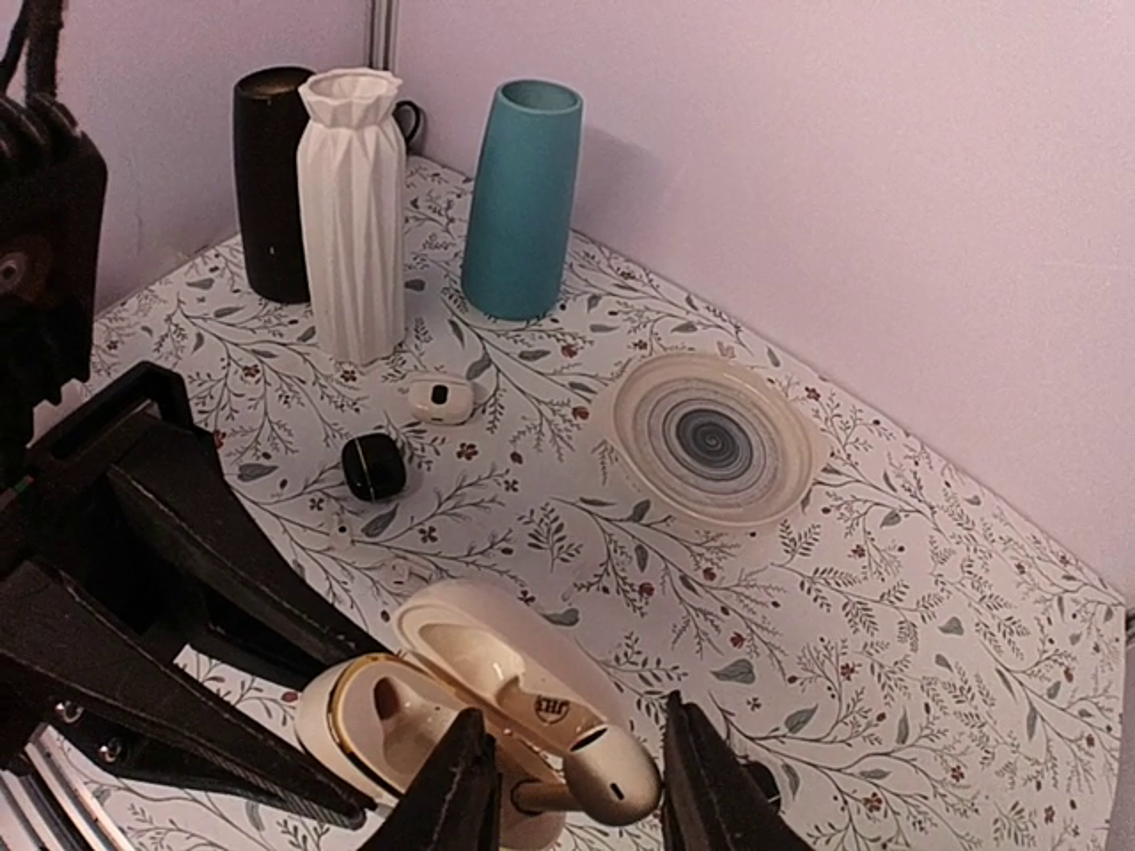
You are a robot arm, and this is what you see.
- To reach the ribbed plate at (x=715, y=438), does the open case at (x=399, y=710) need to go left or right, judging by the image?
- Right.
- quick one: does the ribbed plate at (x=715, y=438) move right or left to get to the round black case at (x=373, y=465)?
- Left.
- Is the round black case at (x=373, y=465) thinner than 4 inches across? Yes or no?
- Yes.
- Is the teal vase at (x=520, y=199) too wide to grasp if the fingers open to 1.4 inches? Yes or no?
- Yes.
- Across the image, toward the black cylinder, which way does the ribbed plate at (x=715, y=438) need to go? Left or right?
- Left.
